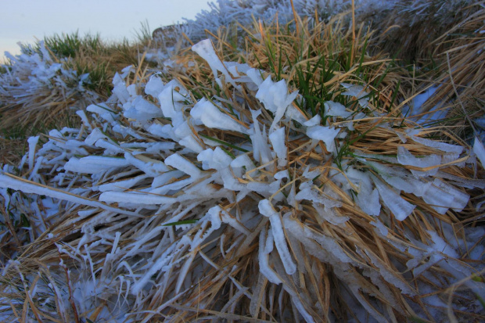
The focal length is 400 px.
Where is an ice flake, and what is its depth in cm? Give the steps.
Position in the image: (278, 235)
Edge pixels: (264, 199), (292, 273)
Apparent size = sqrt((292 - 264)^2 + (273 - 199)^2) = 79 px
Physical size: about 9.0 cm
Depth = focal length * physical size / apparent size = 400 * 9.0 / 79 = 45.6 cm
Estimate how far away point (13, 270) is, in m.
0.530
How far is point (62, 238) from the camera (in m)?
0.569
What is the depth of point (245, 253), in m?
0.498
